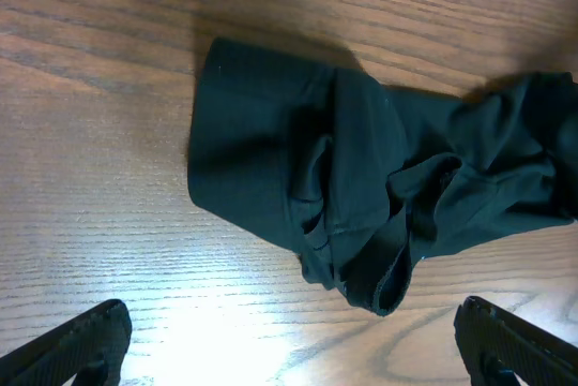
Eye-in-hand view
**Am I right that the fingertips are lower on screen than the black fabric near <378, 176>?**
yes

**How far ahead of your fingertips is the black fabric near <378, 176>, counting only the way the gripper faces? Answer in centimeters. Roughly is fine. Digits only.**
12

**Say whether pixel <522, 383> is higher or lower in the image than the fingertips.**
lower

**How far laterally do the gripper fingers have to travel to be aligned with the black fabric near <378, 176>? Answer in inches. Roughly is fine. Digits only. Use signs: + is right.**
2

